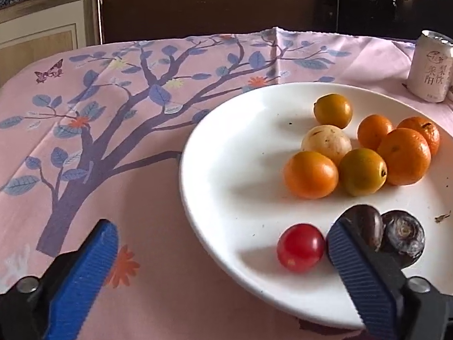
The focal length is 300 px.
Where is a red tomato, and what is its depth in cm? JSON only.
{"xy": [300, 247], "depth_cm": 16.0}
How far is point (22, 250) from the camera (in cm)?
18.7
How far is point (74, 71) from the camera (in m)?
0.438
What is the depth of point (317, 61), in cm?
43.3
